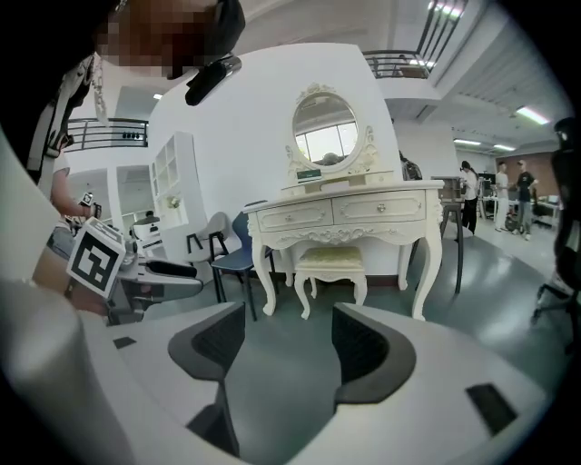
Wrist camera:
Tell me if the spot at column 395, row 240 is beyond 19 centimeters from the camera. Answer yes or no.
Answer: Yes
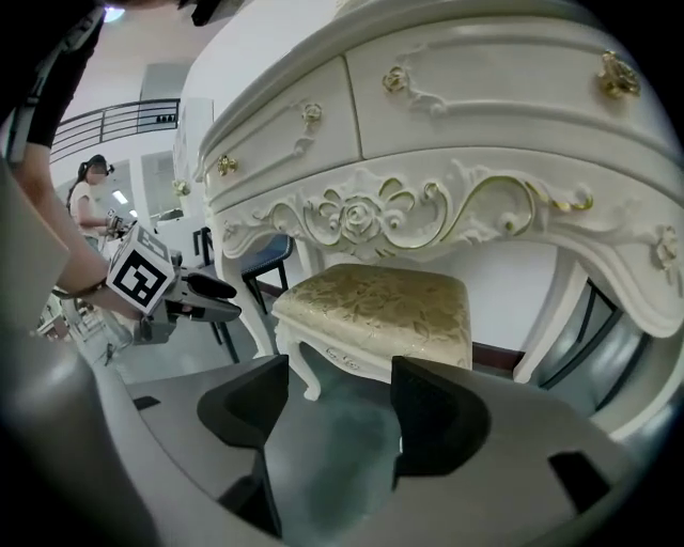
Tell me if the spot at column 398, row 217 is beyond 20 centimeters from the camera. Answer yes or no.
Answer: No
